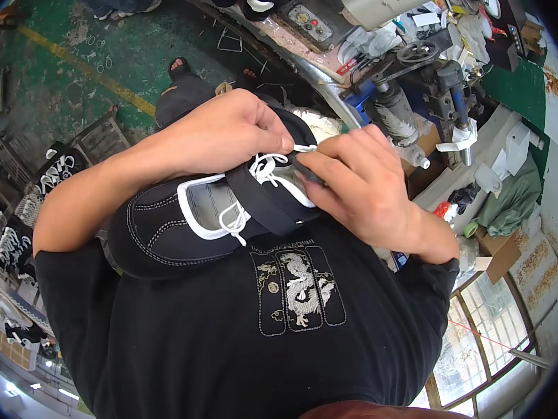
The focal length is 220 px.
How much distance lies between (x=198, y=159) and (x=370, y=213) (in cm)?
13.2

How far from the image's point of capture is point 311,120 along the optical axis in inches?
29.74

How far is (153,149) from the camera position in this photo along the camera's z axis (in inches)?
5.34

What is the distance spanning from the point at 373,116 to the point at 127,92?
134.4 cm

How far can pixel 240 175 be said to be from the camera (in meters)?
0.169

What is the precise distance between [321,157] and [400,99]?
0.387m

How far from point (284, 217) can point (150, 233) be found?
10.6cm

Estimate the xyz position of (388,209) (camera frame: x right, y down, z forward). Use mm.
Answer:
(86, 0, 154)

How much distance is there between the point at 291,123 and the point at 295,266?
0.288 metres

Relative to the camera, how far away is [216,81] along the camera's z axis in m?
1.038

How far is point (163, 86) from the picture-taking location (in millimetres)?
970

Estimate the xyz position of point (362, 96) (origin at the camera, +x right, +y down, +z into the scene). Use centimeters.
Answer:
(22.9, -29.8, 49.0)

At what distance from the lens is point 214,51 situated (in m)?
0.921

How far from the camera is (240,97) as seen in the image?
0.153m

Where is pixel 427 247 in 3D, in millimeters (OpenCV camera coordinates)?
(193, 50, 226)

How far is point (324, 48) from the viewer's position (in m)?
0.413

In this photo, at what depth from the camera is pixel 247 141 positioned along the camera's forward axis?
0.155 metres
